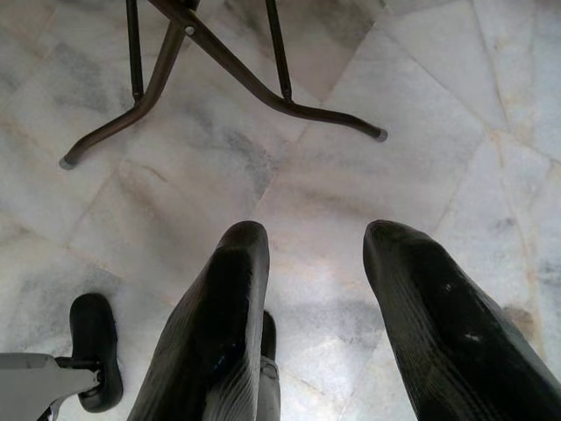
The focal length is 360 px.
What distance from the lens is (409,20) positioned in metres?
0.832

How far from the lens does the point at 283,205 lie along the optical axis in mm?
698

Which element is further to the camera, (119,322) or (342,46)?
(342,46)

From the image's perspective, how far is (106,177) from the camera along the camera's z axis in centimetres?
69.9

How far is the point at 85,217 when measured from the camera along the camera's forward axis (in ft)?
2.226

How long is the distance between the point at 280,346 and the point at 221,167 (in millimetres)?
358

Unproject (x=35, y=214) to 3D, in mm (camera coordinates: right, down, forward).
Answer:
(-472, 18, 676)

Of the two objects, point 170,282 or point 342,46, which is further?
point 342,46

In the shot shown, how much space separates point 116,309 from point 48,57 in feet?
1.847

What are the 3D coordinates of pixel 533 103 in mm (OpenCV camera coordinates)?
(565, -227, 793)

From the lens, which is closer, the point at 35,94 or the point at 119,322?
the point at 119,322

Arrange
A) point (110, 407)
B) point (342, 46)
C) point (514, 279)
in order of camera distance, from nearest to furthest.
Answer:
1. point (110, 407)
2. point (514, 279)
3. point (342, 46)

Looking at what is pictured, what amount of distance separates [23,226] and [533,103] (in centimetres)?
109.7

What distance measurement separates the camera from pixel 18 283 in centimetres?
64.6

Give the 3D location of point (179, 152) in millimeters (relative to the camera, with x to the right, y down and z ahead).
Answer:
(-206, -107, 716)

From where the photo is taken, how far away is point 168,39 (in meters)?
0.420

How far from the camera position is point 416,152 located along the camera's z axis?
744 mm

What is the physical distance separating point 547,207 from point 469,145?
200mm

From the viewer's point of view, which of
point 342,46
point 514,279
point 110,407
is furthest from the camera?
point 342,46

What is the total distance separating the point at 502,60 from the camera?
2.693 feet

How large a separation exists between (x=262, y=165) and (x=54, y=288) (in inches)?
17.67

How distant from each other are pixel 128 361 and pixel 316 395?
337 millimetres

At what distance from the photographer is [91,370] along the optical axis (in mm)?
547
